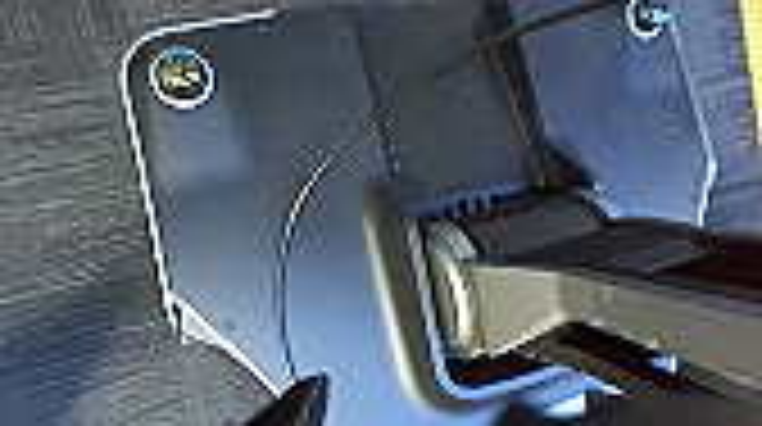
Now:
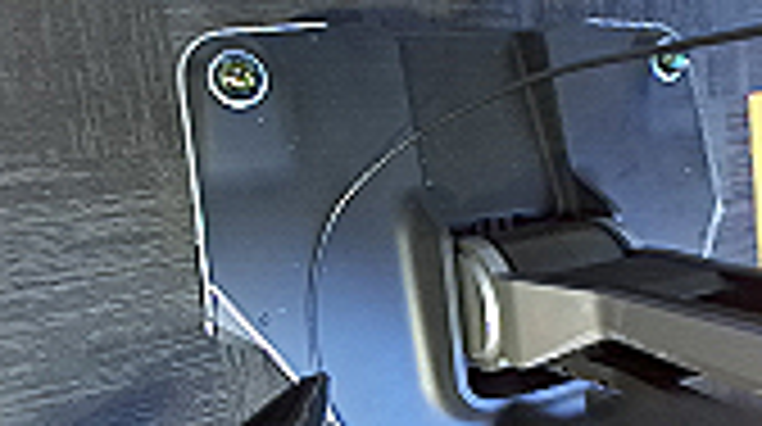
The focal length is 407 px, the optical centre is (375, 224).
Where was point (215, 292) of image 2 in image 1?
[178, 303]
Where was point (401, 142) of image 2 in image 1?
[362, 128]
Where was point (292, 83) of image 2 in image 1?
[240, 77]
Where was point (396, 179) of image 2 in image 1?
[359, 166]
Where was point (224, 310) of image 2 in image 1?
[188, 319]
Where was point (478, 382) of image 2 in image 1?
[457, 372]
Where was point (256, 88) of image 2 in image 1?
[201, 87]
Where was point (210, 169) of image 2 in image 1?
[161, 173]
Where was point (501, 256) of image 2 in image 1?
[468, 240]
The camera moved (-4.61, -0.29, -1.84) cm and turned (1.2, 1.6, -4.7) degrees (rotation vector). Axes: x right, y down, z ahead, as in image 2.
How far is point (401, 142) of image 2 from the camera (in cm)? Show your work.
Same point in image 1: (362, 128)
Lens distortion: small
Without the rotation = (362, 128) rotated by (-1.2, -1.6, 4.7) degrees = (358, 136)
Disparity in x = 358 - 401 = -43 px
Pixels from centre = 358 - 375 = -17 px
Depth = (focal length * move right - pixels from centre * move ahead) / disparity = (407 * (-4.61) - (-17) * (-1.84)) / (-43) = (-1876.27 - 31.28) / (-43) = -1907.55 / (-43) = 44.4 cm
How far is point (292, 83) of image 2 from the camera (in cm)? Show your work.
Same point in image 1: (240, 77)
Lens distortion: small
Without the rotation = (240, 77) rotated by (-1.2, -1.6, 4.7) degrees = (241, 74)
Disparity in x = 241 - 292 = -51 px
Pixels from centre = 241 - 375 = -134 px
Depth = (focal length * move right - pixels from centre * move ahead) / disparity = (407 * (-4.61) - (-134) * (-1.84)) / (-51) = (-1876.27 - 246.56) / (-51) = -2122.83 / (-51) = 41.6 cm
